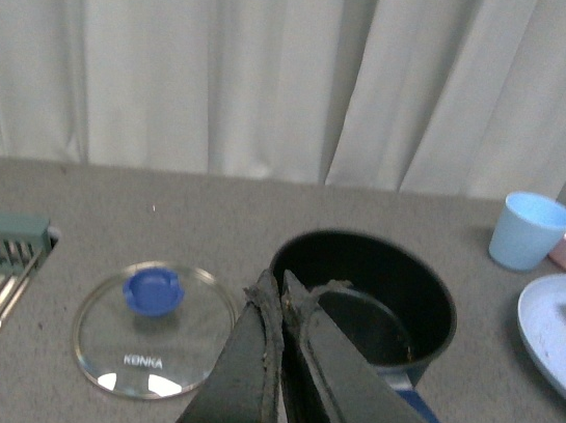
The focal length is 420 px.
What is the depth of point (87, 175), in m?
0.68
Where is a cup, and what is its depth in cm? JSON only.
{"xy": [530, 227], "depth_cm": 50.7}
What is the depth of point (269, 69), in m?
0.60
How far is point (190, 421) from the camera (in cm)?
5.9
